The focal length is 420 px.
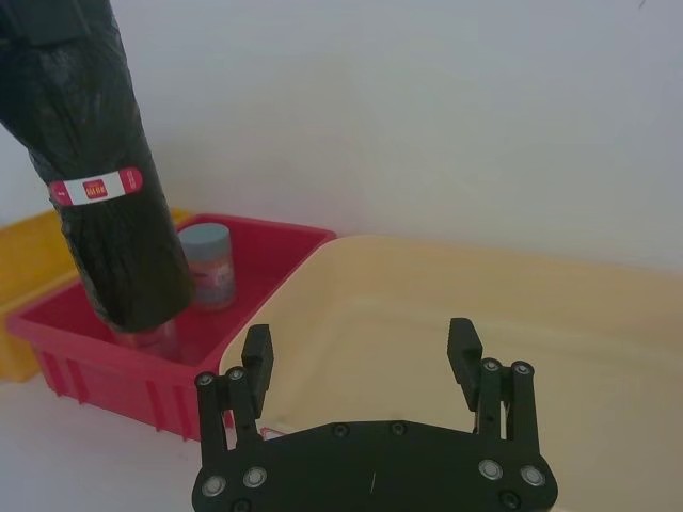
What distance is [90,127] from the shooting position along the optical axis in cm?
16.2

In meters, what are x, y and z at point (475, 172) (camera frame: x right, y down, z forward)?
(0.124, -0.077, 0.383)

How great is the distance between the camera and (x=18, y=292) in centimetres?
46.5

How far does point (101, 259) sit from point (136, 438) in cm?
17.6

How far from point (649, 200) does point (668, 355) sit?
135 mm

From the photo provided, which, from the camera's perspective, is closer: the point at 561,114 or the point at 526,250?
the point at 561,114

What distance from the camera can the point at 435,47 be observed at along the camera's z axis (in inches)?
13.76

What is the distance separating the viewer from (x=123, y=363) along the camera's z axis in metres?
0.265

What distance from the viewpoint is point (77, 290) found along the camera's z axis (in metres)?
0.346

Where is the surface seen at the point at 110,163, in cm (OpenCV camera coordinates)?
(-9.4, -3.8, 17.1)

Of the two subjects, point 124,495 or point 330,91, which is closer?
point 124,495

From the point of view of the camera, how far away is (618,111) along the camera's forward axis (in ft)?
1.074

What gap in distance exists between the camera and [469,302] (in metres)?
0.408

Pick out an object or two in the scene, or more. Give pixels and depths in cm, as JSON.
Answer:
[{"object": "garbage bag", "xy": [101, 172], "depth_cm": 17.1}]

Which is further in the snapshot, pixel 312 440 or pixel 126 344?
pixel 126 344

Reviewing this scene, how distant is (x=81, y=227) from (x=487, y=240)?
342 millimetres

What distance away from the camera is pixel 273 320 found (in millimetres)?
319

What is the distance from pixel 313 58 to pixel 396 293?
0.239m
